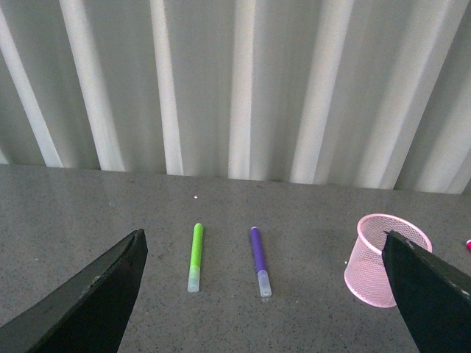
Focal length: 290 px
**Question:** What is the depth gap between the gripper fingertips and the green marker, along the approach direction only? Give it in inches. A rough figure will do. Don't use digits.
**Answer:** ten inches

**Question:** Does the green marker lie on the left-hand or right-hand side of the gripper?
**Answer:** left

